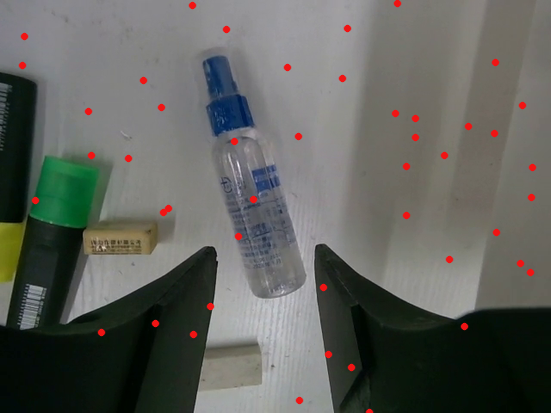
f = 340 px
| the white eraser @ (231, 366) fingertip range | 96 mm |
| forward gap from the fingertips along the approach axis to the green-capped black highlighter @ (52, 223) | 22 mm |
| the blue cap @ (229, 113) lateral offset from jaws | left 19 mm |
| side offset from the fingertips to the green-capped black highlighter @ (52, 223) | left 108 mm |
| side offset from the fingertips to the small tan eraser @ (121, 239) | left 74 mm |
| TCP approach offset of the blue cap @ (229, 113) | 66 mm |
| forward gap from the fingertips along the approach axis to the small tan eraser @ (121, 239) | 18 mm |
